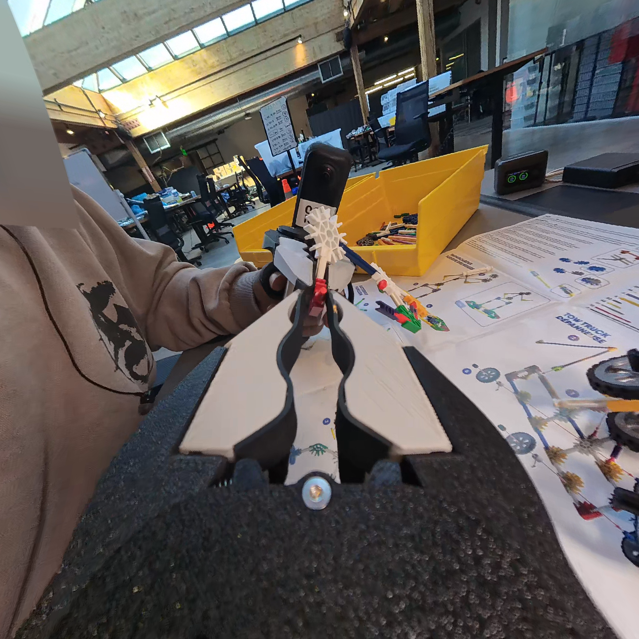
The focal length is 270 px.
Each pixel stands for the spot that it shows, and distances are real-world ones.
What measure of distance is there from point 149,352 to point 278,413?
34.3cm

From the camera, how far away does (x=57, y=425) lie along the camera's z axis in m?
0.207

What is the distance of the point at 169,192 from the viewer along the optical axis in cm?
441.9

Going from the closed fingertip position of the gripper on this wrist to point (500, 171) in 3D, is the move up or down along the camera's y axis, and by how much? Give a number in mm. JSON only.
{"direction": "up", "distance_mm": 268}

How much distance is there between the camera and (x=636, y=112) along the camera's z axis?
3.227m

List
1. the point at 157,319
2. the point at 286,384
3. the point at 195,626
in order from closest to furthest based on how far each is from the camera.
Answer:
the point at 195,626
the point at 286,384
the point at 157,319

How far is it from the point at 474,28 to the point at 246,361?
7885mm

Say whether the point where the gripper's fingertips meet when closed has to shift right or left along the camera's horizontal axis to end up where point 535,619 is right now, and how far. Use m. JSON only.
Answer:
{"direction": "right", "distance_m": 0.031}

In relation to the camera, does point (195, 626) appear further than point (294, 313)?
No

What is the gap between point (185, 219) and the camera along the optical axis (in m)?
4.805

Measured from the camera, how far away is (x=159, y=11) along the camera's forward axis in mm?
3745

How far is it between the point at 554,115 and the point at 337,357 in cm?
640.5

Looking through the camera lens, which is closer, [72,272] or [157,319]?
[72,272]

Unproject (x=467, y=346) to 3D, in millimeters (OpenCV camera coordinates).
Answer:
(136, 25, 247)

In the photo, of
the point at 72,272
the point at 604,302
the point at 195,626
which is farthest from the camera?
the point at 72,272

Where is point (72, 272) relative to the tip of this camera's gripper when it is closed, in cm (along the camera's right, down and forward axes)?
(-25.7, -3.4, 12.6)

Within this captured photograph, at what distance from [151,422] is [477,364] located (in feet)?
0.781

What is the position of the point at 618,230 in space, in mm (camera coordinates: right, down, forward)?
(348, -104, 312)

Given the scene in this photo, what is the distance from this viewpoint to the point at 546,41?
383.5cm

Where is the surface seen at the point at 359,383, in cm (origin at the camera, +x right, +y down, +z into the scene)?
(1.2, 1.9, 8.0)

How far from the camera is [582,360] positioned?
20.0 centimetres

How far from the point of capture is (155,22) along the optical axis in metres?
3.792

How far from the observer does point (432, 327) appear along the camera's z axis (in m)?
0.281

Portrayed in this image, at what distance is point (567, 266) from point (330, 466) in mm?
322

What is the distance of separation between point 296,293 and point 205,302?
288 mm

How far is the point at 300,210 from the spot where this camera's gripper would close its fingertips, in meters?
0.169

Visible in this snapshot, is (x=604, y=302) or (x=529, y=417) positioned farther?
(x=604, y=302)
